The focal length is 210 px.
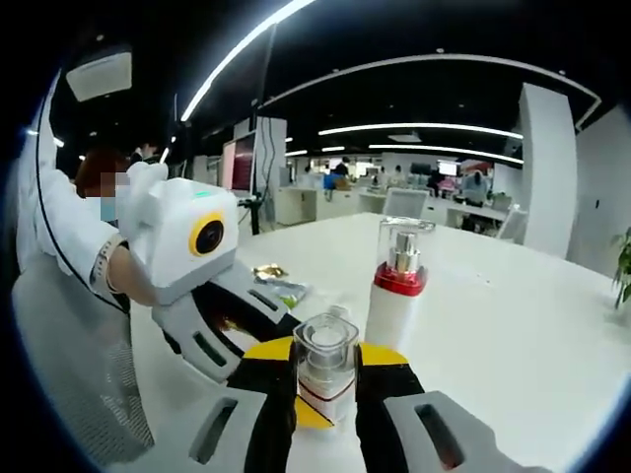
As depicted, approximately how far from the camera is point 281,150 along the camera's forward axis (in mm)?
4555

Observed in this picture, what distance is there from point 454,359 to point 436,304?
0.441 feet

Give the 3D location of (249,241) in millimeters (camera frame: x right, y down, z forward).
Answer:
(-259, -14, 655)

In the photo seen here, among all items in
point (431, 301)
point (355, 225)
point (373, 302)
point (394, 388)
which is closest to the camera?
point (394, 388)

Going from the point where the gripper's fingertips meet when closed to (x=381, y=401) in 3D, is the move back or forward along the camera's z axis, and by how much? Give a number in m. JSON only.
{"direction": "back", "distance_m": 0.075}

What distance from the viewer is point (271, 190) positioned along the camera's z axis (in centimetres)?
427.5

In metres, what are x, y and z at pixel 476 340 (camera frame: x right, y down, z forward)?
(0.216, 0.137, 0.223)

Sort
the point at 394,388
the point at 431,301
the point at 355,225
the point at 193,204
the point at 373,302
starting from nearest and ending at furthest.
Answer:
1. the point at 394,388
2. the point at 193,204
3. the point at 373,302
4. the point at 431,301
5. the point at 355,225

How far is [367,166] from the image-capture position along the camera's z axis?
5348mm

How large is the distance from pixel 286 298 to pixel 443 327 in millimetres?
260

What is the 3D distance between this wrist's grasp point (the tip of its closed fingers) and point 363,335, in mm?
153

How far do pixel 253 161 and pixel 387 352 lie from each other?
2.376 ft

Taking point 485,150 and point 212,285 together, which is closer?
point 212,285

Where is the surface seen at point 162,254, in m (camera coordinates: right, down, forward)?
(-0.088, 0.004, 0.084)

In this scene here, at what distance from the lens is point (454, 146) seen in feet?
14.249

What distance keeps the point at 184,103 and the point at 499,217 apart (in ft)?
16.760

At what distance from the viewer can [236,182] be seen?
76.0 cm

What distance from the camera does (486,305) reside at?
0.978 ft

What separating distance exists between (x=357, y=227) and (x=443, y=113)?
4337 mm

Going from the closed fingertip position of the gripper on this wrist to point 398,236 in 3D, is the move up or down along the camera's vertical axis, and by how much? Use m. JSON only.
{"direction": "up", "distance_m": 0.062}

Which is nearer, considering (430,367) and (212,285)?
(212,285)

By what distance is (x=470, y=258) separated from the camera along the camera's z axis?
53.6cm

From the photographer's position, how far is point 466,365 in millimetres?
185

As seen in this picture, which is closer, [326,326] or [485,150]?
[326,326]

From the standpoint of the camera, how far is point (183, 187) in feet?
0.322

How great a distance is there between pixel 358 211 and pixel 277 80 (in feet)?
8.802

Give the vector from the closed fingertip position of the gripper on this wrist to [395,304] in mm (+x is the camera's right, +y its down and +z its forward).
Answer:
(39, -12, 17)
